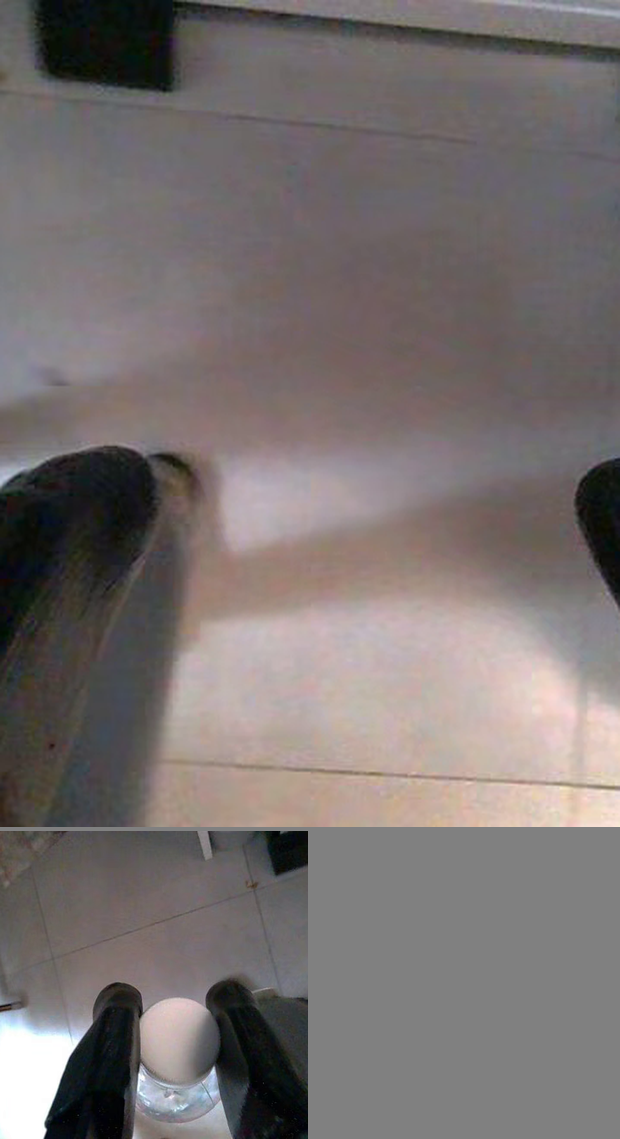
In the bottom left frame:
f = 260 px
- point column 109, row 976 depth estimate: 0.70 m
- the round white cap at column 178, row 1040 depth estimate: 0.08 m
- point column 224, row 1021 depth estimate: 0.08 m
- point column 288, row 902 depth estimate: 0.55 m
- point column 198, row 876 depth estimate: 0.60 m
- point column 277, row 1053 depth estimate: 0.06 m
